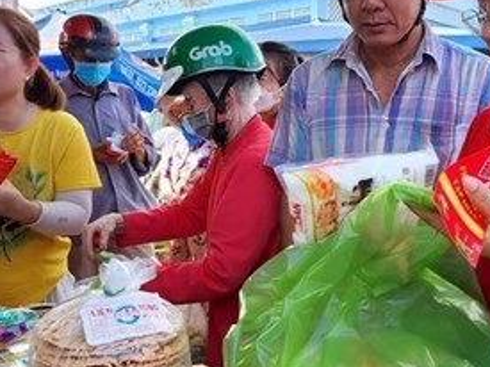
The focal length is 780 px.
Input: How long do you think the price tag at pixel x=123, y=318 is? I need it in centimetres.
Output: 10.9
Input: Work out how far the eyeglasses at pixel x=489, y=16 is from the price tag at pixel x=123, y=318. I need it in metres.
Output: 0.663
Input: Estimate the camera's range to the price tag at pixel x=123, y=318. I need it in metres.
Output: 1.010
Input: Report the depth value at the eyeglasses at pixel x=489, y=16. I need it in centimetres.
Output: 112.0
